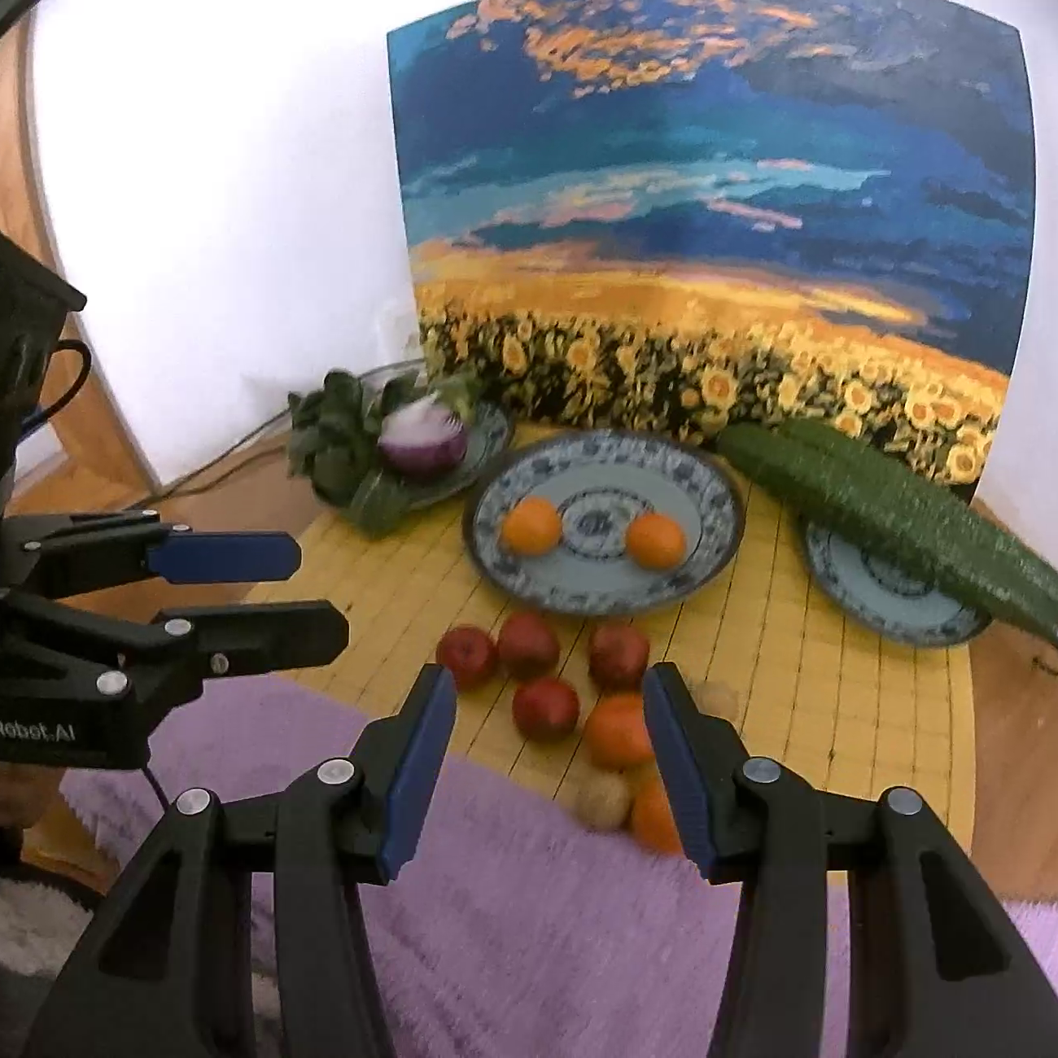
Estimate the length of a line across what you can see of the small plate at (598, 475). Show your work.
Actual size ≈ 17.4 cm
Opposite edges: (463, 523), (744, 523)
Apparent size = 744 − 463 = 281 px
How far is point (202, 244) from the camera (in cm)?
34.0
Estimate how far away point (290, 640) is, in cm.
11.8
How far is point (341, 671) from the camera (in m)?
0.262
